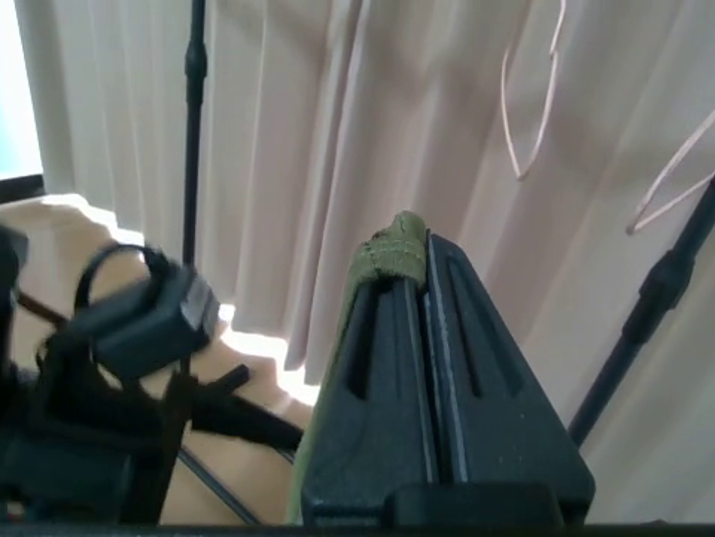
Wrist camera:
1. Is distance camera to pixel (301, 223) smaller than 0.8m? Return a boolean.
false
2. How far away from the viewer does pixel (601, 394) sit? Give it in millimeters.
About 578mm from the camera.
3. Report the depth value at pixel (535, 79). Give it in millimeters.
694mm from the camera.
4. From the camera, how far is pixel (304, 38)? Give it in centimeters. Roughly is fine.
Around 85cm.
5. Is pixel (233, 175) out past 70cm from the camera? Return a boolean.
true
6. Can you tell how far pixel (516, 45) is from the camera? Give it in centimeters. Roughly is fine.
69cm or so.
